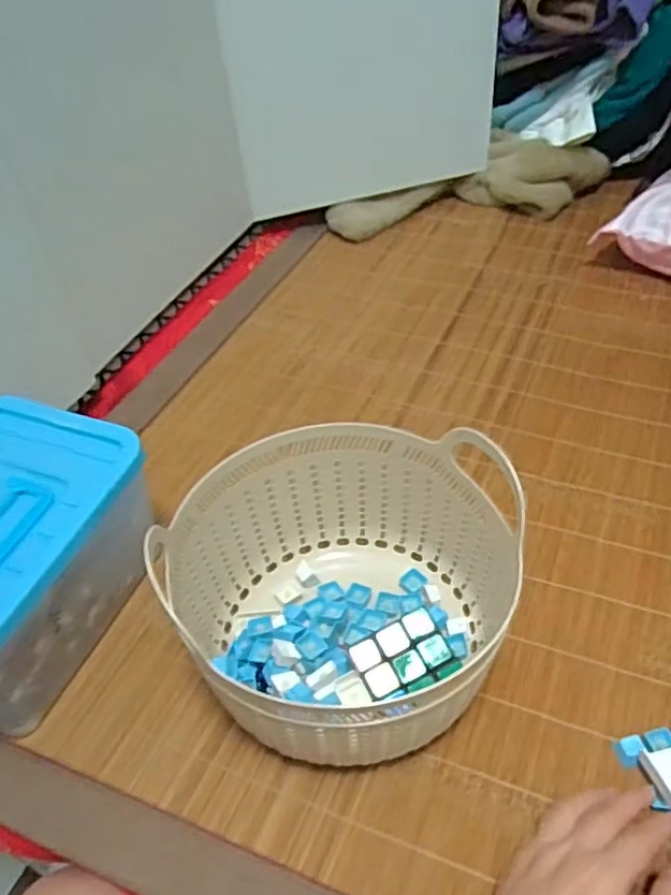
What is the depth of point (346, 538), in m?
0.42
